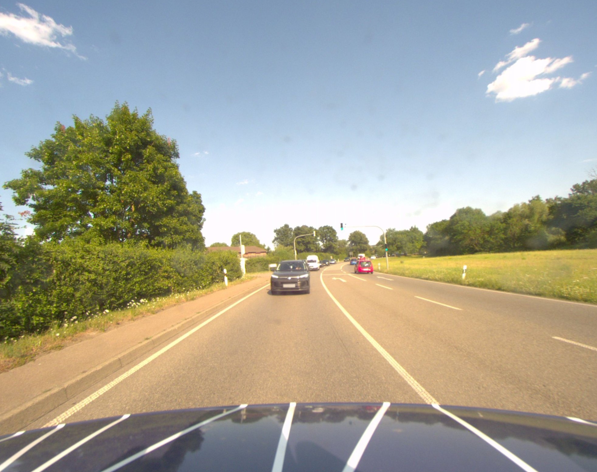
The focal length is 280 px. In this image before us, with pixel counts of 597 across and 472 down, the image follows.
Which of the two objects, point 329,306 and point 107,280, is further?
point 329,306

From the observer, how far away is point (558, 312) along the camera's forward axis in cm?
768

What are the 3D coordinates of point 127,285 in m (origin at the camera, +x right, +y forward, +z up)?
(-5.62, 8.87, -1.63)

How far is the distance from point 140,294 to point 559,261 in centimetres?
2617

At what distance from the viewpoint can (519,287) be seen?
1168 cm

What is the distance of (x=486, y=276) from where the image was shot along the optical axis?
15.2 m

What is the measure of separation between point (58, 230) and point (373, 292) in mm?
15583

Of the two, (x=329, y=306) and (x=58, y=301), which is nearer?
(x=58, y=301)

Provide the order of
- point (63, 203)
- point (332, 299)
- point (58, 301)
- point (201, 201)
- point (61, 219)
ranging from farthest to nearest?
point (201, 201) → point (61, 219) → point (63, 203) → point (332, 299) → point (58, 301)

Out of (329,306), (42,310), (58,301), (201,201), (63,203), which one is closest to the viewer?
(42,310)

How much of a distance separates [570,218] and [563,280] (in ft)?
228

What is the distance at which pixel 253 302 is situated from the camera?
37.1 feet

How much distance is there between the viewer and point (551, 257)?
75.4 feet

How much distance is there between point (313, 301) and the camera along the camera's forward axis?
11268 millimetres

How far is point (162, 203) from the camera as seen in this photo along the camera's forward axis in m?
14.8

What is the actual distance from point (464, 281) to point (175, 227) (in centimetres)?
1595

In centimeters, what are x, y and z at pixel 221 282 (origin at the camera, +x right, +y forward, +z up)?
(-532, 1861, -322)

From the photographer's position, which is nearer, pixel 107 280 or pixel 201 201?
pixel 107 280

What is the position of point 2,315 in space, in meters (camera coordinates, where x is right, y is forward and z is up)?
(-5.45, 4.86, -1.47)

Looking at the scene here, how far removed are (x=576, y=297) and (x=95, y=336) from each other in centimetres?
1361

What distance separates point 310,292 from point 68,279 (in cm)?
1003

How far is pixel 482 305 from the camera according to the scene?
30.0 feet

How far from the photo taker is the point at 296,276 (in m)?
13.0
